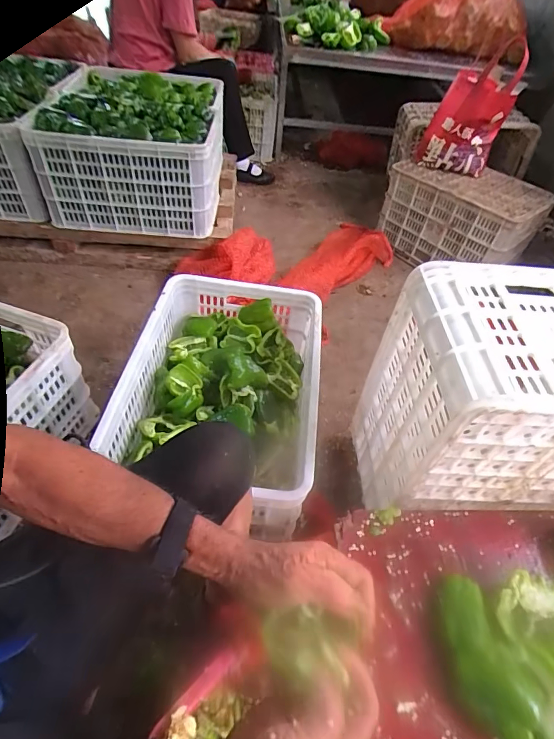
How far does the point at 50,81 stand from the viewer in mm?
1235

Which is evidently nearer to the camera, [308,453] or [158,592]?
[158,592]

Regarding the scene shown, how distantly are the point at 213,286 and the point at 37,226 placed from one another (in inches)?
26.17

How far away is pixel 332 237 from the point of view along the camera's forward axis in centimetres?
155.3

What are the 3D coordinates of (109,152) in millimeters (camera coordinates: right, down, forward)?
(-423, -548, 1040)

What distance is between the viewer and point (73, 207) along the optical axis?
116.4 centimetres

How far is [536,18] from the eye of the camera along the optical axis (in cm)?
181.3

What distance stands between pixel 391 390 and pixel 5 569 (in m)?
0.617

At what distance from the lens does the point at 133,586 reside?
0.414 metres

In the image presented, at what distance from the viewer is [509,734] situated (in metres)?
0.433

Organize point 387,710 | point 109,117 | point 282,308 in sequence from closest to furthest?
point 387,710 < point 282,308 < point 109,117

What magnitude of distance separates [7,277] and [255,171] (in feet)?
3.443

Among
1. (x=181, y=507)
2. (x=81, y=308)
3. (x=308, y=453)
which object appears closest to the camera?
(x=181, y=507)

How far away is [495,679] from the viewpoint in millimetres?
458

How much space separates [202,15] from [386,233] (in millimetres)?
1578

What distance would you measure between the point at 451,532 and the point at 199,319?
26.38 inches

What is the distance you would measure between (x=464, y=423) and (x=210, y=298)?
0.641 m

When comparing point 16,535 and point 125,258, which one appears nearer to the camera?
point 16,535

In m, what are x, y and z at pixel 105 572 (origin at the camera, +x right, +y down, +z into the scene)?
(-0.171, 0.202, 0.411)

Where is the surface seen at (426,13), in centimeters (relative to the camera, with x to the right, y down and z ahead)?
(63.6, -150.9, 174.8)

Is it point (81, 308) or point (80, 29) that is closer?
point (81, 308)

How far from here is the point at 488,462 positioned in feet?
1.939

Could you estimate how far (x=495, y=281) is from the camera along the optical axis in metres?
0.652
